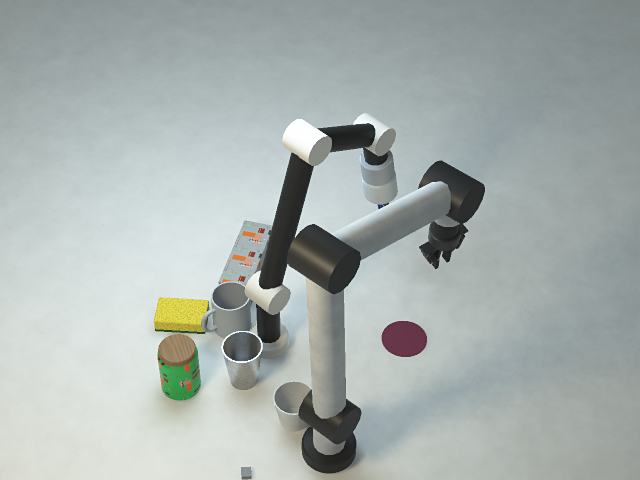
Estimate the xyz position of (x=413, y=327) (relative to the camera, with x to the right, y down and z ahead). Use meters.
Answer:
(0.209, 0.196, 2.681)

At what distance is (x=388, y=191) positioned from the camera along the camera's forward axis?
2.625 metres

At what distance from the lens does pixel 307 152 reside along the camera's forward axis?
7.532 feet

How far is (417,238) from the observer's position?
2.881 meters

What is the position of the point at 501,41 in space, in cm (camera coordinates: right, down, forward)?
(52.1, -57.0, 343.7)

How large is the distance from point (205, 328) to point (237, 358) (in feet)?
0.348

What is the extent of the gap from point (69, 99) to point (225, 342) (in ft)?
3.437

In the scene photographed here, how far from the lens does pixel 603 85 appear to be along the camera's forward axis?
3.301 meters

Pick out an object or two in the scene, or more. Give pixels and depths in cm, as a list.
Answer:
- jar (179, 367): 245.7 cm
- cup (242, 358): 257.8 cm

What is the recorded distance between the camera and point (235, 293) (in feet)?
8.750

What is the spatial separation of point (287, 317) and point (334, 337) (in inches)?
23.06

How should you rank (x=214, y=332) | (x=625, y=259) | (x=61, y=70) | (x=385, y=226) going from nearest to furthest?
(x=385, y=226) → (x=214, y=332) → (x=625, y=259) → (x=61, y=70)

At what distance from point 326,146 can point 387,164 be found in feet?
0.919

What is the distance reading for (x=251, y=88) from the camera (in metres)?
3.274

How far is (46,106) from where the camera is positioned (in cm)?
321.1

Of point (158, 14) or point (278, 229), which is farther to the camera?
point (158, 14)

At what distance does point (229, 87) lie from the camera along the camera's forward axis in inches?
128.99

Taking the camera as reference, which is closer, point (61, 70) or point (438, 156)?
point (438, 156)
